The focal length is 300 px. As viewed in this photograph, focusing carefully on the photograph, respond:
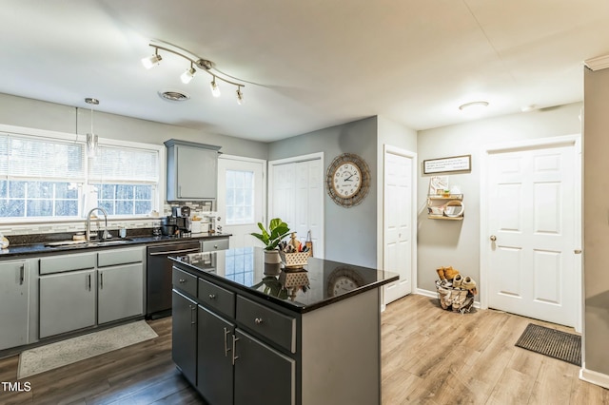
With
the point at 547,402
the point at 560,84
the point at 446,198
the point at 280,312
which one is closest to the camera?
the point at 280,312

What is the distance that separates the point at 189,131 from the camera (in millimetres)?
4488

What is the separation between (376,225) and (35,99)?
4.08 meters

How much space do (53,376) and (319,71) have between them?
3.28 m

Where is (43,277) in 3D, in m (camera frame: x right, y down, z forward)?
(-2.48, 0.71, 2.84)

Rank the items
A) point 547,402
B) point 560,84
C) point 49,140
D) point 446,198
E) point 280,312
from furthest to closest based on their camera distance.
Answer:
point 446,198, point 49,140, point 560,84, point 547,402, point 280,312

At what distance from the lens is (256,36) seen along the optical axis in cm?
204

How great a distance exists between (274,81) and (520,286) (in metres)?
3.72

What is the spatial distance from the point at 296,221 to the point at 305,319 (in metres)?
3.51

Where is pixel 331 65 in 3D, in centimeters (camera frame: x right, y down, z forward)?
(22, -113, 246)

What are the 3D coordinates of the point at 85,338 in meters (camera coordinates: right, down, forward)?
(-2.21, 1.38, 3.03)

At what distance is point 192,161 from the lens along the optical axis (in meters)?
4.21

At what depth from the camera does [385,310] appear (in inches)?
151

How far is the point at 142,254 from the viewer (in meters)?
3.47

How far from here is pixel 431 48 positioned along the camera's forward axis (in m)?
2.18

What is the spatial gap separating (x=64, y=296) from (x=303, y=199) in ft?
10.2

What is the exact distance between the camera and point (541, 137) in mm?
3432

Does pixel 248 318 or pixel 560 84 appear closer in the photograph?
pixel 248 318

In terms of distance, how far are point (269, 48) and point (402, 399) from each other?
267cm

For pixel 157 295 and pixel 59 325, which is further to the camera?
pixel 157 295

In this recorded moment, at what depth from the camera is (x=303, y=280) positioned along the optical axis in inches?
69.8

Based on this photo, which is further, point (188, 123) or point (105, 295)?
point (188, 123)

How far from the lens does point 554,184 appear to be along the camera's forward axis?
11.2ft
